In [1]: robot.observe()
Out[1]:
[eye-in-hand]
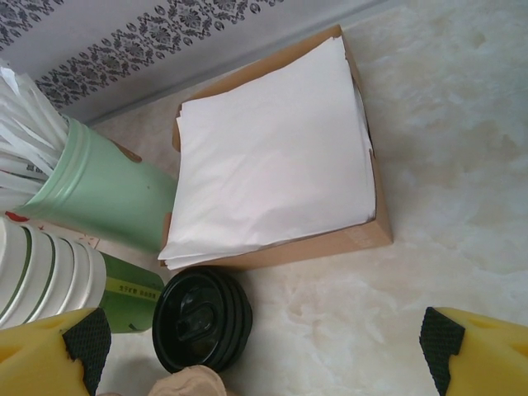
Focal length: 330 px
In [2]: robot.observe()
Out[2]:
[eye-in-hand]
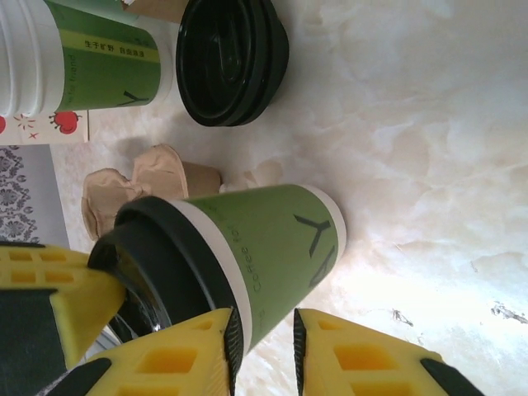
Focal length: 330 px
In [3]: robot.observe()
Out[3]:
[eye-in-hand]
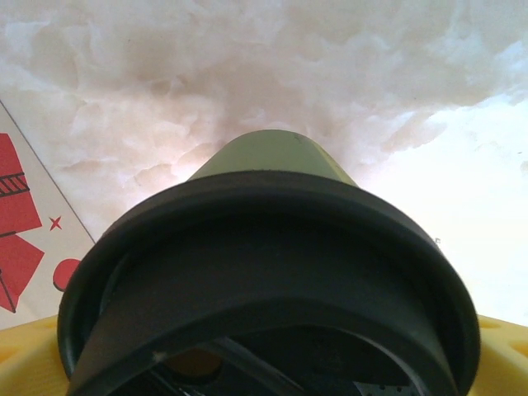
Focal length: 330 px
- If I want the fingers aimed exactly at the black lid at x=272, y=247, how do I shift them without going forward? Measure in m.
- That's 0.001 metres to the right and 0.040 metres up.
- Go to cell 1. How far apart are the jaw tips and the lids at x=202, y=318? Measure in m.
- 0.221 metres from the fingertips.
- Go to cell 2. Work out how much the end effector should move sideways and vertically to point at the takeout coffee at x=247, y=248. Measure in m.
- 0.007 metres to the left and 0.000 metres up.
